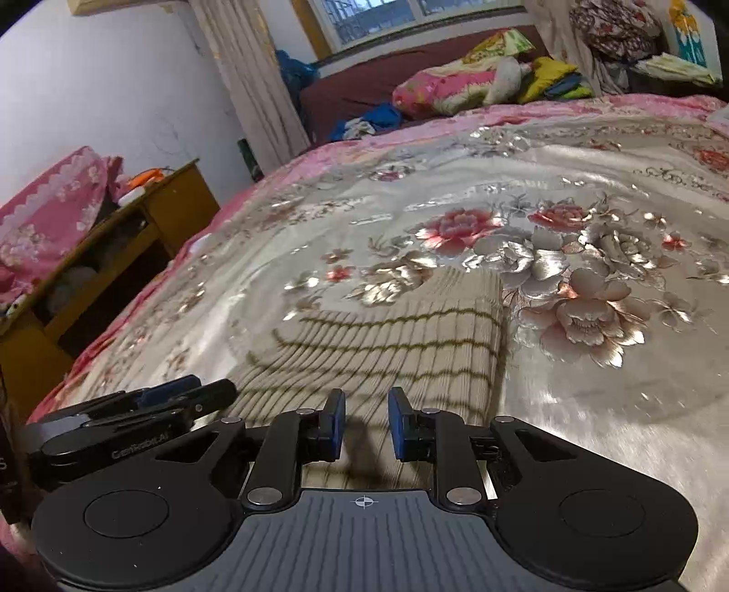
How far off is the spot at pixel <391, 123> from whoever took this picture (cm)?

158 cm

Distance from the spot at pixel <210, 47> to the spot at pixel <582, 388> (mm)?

2714 mm

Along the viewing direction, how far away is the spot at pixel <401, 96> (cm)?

149 cm

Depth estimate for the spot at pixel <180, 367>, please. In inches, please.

15 in

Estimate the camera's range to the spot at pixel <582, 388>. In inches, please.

8 in

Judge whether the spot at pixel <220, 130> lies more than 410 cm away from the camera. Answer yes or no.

No

